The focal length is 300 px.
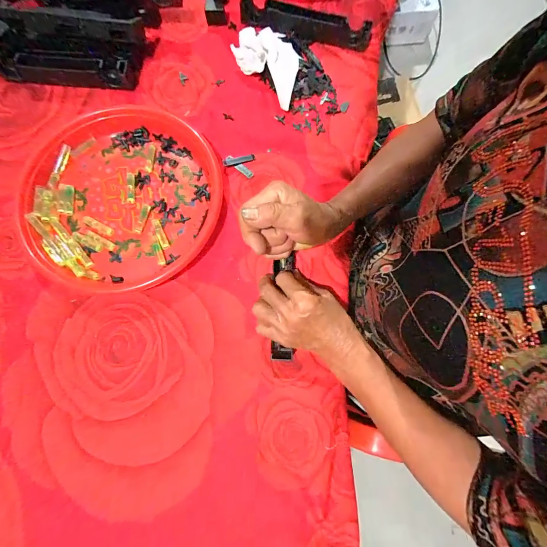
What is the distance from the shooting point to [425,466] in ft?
0.929

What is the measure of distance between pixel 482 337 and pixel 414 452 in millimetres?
168

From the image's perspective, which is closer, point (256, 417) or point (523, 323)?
point (523, 323)

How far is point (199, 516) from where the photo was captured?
309mm

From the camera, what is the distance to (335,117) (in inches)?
16.96

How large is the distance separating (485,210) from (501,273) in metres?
0.047

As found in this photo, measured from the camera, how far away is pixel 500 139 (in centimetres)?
20.3

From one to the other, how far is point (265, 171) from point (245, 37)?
0.627 feet

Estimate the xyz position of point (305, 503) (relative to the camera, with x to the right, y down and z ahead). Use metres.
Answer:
(0.034, 0.245, 0.317)

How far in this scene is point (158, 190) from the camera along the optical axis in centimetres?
39.8

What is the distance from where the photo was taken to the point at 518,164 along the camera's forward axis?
0.612ft

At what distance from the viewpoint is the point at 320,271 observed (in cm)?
38.3

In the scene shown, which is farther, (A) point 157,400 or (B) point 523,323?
(A) point 157,400

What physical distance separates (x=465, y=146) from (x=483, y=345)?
0.153 m

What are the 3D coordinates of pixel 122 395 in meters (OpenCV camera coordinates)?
(-0.170, 0.138, 0.337)

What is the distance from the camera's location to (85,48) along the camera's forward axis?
41.8cm

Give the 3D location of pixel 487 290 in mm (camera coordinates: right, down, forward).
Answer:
(136, 11, 189)

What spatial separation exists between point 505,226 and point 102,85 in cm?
54.1

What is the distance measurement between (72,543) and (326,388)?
304mm

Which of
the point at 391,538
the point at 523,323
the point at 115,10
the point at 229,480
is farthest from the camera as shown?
the point at 391,538

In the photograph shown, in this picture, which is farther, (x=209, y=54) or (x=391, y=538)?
(x=391, y=538)

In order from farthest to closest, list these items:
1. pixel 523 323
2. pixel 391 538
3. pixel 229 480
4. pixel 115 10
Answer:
pixel 391 538, pixel 115 10, pixel 229 480, pixel 523 323

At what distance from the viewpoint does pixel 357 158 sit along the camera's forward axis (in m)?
0.418
